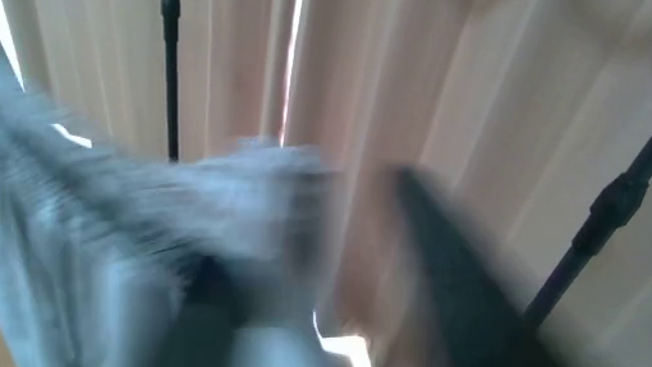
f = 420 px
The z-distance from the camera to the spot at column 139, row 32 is 36.8 in.
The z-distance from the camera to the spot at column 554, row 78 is 23.9 in.
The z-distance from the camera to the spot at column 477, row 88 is 26.0 in.
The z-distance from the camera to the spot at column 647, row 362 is 29.0 in.
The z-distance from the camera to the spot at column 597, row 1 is 21.4 in.
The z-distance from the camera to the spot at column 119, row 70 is 40.5 in.
